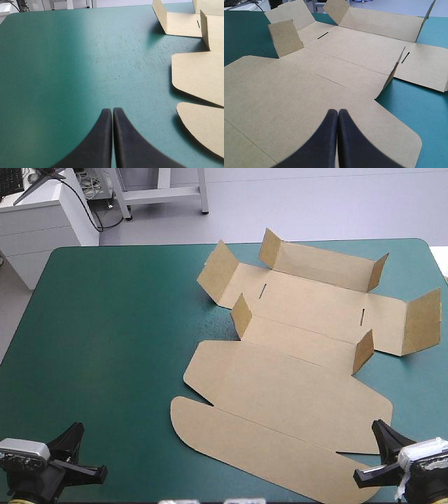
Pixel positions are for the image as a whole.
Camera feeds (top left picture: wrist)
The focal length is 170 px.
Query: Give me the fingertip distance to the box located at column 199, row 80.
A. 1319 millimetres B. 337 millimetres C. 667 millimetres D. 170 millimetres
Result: B
